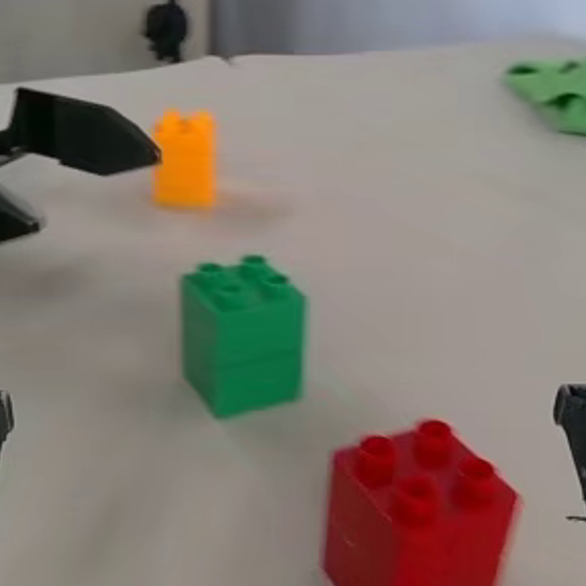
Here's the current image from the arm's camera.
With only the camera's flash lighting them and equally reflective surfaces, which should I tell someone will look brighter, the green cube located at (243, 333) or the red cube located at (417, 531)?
the red cube
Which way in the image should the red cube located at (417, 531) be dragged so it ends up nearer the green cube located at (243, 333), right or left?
left
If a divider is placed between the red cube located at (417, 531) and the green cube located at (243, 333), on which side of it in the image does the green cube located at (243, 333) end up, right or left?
left
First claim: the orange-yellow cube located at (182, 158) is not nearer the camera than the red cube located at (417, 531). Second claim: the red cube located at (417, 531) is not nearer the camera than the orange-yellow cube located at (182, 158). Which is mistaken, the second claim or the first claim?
the second claim
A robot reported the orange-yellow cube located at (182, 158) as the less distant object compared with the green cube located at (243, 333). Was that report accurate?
no
